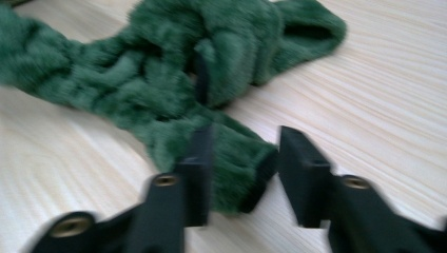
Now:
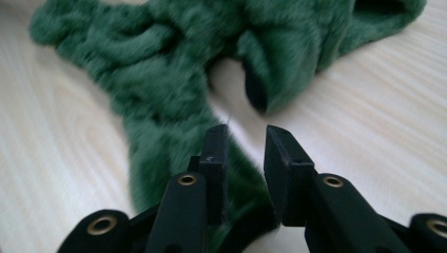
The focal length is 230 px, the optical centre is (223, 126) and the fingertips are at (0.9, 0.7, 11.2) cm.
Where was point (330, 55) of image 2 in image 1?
[264, 64]
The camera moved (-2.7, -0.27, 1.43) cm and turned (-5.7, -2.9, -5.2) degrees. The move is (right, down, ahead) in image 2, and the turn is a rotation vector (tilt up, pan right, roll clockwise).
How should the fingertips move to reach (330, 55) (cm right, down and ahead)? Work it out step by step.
In image 1: (264, 64)
Lens distortion: small
Without the rotation = (264, 64) rotated by (5.7, 2.9, 5.2) degrees = (284, 43)
Shift in x = 284 - 330 = -46 px
Pixels from centre = 284 - 223 = 61 px
Depth = (focal length * move right - pixels from centre * move ahead) / shift = (230 * (-2.7) - 61 * 1.43) / (-46) = (-621 - 87.23) / (-46) = -708.23 / (-46) = 15.4 cm
Right of the camera = (x - centre x) * depth / focal length = (330 - 223) * 15.4 / 230 = 7.2 cm
Down from the camera = (y - centre y) * depth / focal length = (55 - 126) * 15.4 / 230 = -4.8 cm
Offset = (right, down, depth) - fingertips = (7.2, -4.8, 15.4) - (0.9, 0.7, 11.2) = (6.3, -5.5, 4.2) cm
Between the fingers? no
